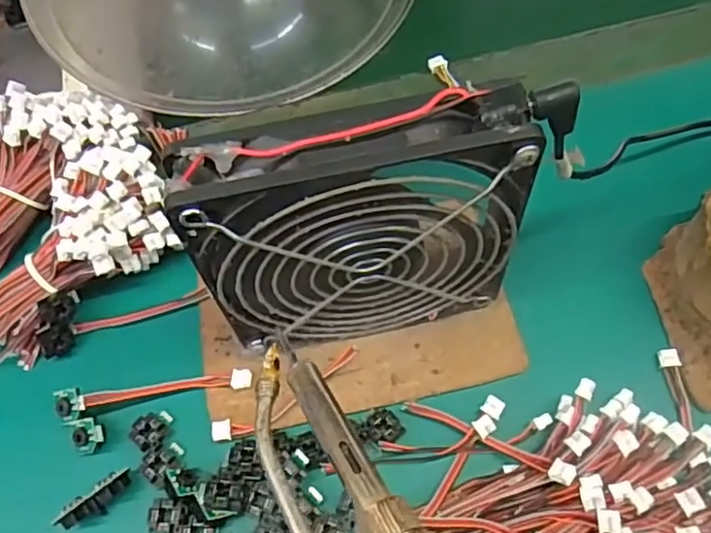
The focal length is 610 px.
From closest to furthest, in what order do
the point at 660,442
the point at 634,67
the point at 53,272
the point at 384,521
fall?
the point at 384,521, the point at 660,442, the point at 53,272, the point at 634,67

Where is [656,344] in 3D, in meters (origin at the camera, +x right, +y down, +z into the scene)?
(0.137, 0.036, 0.281)

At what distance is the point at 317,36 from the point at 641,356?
234 millimetres

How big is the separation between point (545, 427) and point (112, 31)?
274 mm

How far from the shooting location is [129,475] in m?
0.261

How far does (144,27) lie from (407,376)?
0.223 m

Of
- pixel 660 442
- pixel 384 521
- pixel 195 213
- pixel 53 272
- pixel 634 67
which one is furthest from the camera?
pixel 634 67

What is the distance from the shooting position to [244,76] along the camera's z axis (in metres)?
0.349

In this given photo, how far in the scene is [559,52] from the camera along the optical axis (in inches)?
14.55

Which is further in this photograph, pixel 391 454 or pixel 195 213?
pixel 391 454

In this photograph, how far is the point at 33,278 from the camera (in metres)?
0.282

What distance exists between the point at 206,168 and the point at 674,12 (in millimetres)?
335

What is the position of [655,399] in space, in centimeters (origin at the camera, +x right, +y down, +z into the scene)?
(13.1, 5.8, 27.0)

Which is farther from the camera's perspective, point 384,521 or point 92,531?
point 92,531

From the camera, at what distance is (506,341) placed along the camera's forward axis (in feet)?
0.929

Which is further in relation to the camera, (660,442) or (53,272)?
(53,272)

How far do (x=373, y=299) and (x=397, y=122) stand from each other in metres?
0.090

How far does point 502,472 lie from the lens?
0.254 m

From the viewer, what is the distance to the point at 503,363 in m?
0.278

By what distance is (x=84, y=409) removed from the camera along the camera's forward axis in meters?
0.267

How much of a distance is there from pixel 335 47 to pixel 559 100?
0.601 ft

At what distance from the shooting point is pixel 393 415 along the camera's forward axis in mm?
267

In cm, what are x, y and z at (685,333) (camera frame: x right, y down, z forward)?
(14.9, 3.1, 27.9)
